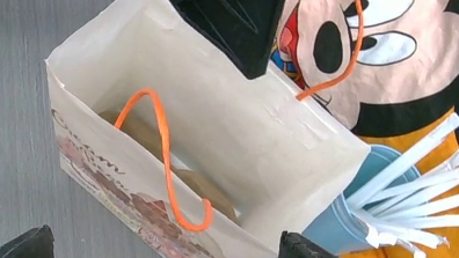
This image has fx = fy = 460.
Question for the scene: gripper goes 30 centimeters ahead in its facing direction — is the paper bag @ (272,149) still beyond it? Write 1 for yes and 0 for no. 0
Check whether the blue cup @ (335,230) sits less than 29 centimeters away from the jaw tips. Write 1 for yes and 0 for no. 0
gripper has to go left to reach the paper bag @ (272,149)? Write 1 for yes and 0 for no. 0
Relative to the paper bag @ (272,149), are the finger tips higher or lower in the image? lower
